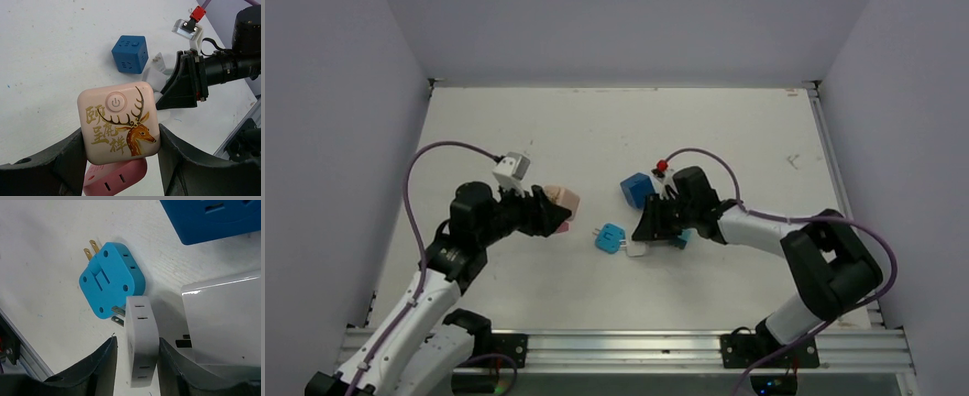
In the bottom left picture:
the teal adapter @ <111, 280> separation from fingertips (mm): 62
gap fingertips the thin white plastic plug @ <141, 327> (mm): 25
